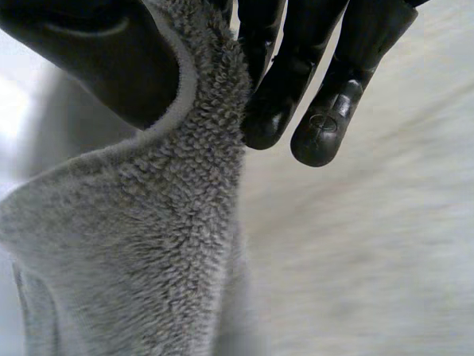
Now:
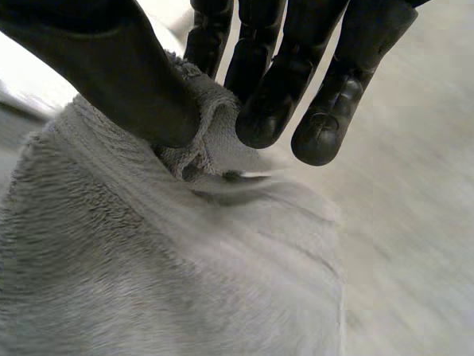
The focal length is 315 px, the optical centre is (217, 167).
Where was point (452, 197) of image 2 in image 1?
[266, 286]
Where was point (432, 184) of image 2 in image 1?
[253, 273]
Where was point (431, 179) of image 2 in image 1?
[253, 268]
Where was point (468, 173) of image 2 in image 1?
[278, 264]
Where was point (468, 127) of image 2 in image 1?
[280, 225]
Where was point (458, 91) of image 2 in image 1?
[275, 194]
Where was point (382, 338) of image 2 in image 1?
out of view
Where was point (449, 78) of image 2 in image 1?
[270, 182]
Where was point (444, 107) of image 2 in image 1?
[265, 206]
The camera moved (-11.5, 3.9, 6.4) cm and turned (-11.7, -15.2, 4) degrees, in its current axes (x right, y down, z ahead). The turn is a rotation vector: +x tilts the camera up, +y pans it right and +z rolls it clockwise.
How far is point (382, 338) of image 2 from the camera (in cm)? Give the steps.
Match in image 1: out of view, so can't triangulate
Depth by eye ≈ 49.1 cm
